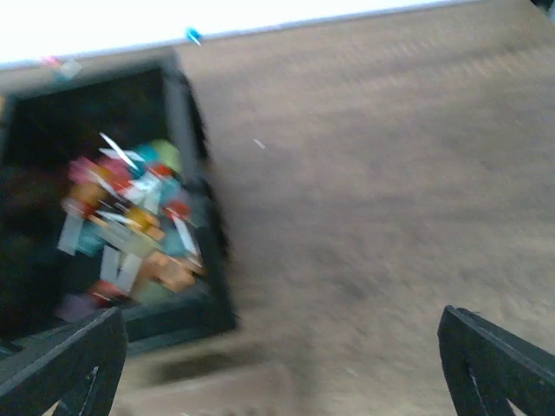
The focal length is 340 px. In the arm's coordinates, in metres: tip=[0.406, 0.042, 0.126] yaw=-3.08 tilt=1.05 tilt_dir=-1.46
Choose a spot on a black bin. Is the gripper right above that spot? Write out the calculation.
Black bin: at (140, 103)
Spot straight below the gripper: (297, 384)
Offset right in the image ≈ -0.109 m
Offset up in the image ≈ 0.176 m
Image right, in the arm's axes = (cos(yaw), sin(yaw)) = (cos(-3.08), sin(-3.08)) = (-0.998, -0.062)
Image up, in the arm's axes = (-sin(yaw), cos(yaw)) = (0.062, -0.998)
Move = offset right · image right + offset up · image up = -0.109 · (-0.998, -0.062) + 0.176 · (0.062, -0.998) = (0.120, -0.169) m
Target = tip + move = (0.406, 0.042) + (0.120, -0.169) = (0.526, -0.127) m
Length of the move = √(0.120² + (-0.169)²) = 0.207 m
Lined up (within 0.02 m)? 0.207 ≥ 0.02, so no
